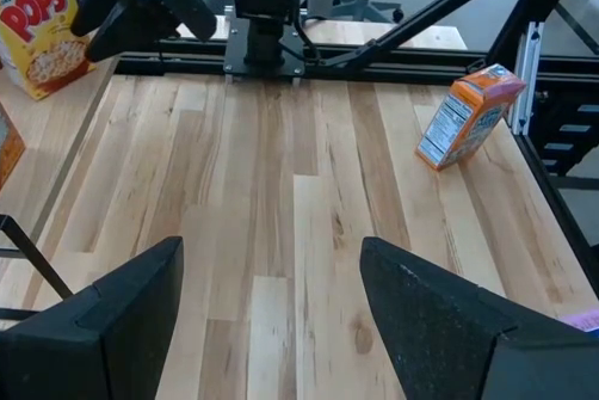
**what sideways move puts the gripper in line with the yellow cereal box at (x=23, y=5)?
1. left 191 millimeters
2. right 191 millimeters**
1

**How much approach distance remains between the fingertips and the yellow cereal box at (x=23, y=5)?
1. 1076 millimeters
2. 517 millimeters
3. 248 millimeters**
3

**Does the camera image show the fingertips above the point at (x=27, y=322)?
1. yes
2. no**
1

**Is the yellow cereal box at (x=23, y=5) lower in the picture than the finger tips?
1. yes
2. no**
2

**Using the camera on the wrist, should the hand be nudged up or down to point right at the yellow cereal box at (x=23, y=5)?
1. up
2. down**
1

